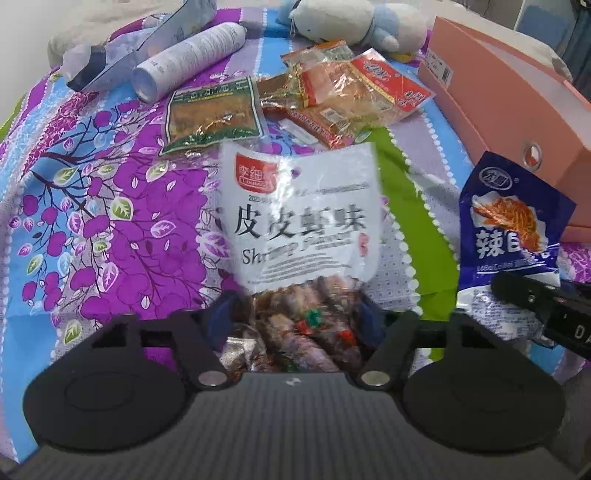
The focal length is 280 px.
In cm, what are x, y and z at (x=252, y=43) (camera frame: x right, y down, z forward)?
(-7.5, -32.6, 39.3)

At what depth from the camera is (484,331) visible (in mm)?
73

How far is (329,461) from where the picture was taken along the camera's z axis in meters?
0.04

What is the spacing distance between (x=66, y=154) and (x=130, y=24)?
418mm

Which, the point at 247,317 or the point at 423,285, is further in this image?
the point at 423,285

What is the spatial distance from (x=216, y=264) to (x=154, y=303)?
0.160 ft

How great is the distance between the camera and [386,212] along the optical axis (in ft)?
0.65

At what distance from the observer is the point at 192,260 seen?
0.566 feet

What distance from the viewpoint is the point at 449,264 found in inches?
7.15

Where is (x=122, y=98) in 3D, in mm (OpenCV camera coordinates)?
(-228, -177, 281)

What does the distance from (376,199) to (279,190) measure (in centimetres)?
6.4

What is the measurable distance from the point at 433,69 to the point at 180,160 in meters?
0.36

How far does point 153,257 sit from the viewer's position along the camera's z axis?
17.4 cm

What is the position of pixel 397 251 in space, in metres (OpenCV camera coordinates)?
(0.071, 0.014, 0.183)

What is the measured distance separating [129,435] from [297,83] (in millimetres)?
337

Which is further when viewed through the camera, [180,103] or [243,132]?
[180,103]

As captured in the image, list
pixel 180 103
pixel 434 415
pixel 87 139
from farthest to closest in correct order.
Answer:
1. pixel 180 103
2. pixel 87 139
3. pixel 434 415

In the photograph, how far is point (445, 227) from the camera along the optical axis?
0.20m

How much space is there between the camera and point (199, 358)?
0.07 meters

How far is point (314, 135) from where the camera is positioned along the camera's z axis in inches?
9.99

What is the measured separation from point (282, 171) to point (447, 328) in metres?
0.14

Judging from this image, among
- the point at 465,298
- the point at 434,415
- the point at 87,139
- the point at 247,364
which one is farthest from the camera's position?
the point at 87,139

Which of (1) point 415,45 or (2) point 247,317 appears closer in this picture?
(2) point 247,317
